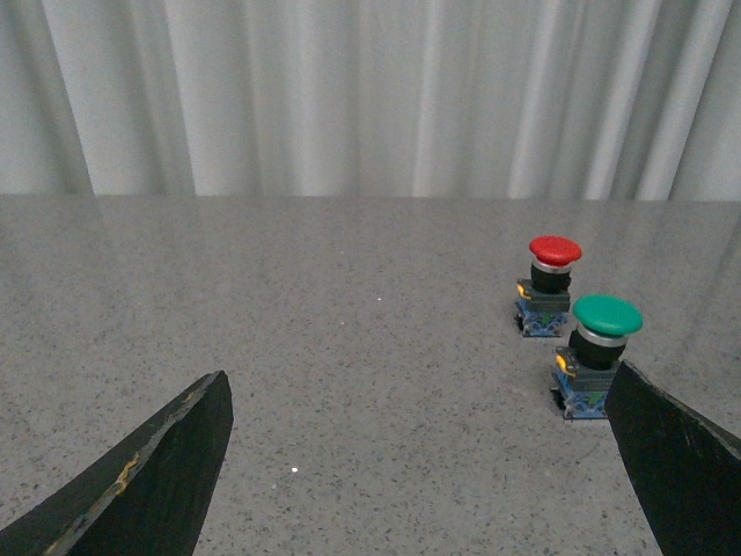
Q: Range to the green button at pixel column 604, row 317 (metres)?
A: Approx. 0.268 metres
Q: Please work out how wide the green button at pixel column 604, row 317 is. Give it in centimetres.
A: Approx. 3.8 centimetres
